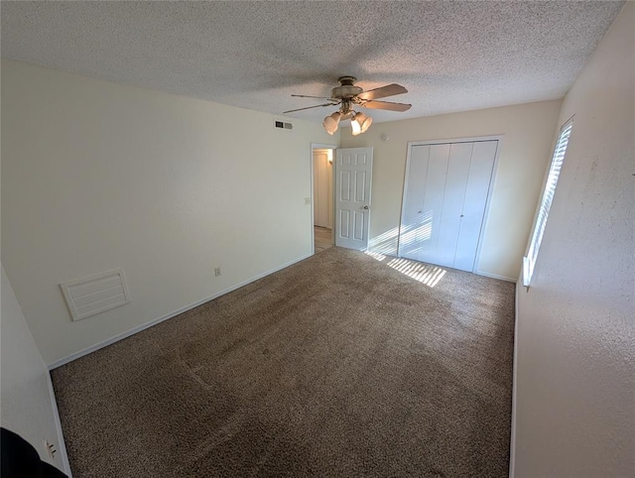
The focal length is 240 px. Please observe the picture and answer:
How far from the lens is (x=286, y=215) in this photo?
12.5 feet

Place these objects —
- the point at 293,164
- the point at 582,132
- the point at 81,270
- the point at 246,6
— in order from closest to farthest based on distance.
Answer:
the point at 246,6, the point at 582,132, the point at 81,270, the point at 293,164

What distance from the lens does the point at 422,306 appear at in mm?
2809

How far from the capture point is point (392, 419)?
1.56 m

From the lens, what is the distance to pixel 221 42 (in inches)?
56.3

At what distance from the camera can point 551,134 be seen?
2.78m

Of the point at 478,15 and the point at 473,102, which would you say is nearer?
the point at 478,15

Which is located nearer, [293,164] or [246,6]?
[246,6]

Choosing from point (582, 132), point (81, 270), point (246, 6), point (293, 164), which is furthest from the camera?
point (293, 164)

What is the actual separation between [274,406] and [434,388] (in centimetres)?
117

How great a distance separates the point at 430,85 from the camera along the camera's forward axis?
7.26ft

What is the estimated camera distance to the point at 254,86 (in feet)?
7.17

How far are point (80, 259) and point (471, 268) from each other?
4654 millimetres

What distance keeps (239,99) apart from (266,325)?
2.43 metres

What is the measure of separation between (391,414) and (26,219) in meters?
2.91

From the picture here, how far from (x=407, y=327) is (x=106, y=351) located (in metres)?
2.85

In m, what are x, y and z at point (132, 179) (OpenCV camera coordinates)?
(-1.69, -0.55, 2.19)

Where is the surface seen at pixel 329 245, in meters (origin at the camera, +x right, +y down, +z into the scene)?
(0.26, 0.14, 5.08)

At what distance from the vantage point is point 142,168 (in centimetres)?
223

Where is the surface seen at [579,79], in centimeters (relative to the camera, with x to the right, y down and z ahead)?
(204, -124, 187)

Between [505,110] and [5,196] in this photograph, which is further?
[505,110]

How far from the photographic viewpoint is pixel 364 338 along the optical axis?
2.30 meters

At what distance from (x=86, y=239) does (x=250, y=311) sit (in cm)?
162
